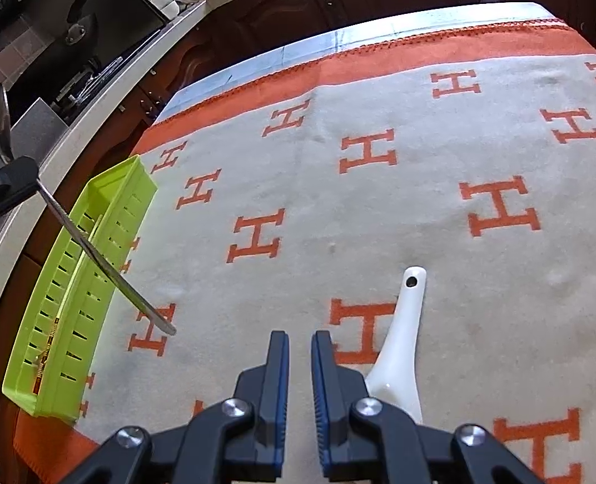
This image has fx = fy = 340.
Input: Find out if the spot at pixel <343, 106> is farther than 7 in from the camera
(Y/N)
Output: Y
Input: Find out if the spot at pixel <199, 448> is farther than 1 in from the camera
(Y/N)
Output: Y
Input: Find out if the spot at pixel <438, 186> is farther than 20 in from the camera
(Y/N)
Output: N
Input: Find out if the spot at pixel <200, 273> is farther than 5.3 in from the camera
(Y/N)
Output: Y
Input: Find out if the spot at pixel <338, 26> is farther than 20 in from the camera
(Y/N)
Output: Y
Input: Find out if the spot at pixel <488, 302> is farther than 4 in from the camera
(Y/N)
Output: Y
